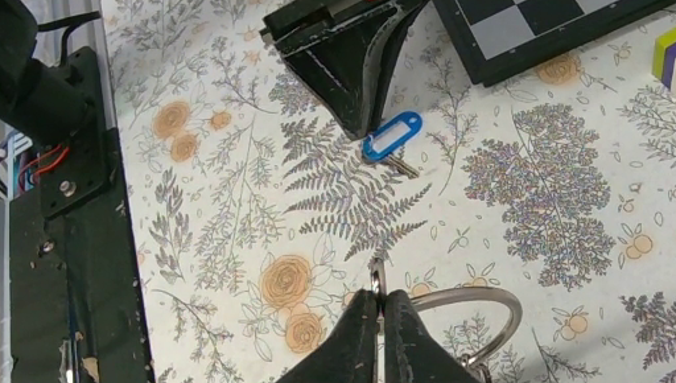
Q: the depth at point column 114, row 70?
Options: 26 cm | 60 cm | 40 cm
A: 60 cm
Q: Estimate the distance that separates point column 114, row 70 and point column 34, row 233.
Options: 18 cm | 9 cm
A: 18 cm
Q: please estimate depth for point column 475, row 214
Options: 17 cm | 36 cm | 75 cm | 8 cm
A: 36 cm
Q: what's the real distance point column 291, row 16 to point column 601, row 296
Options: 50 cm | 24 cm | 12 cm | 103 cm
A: 24 cm
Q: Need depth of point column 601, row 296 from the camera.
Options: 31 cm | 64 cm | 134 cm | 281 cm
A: 31 cm
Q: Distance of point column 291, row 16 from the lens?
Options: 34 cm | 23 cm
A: 34 cm
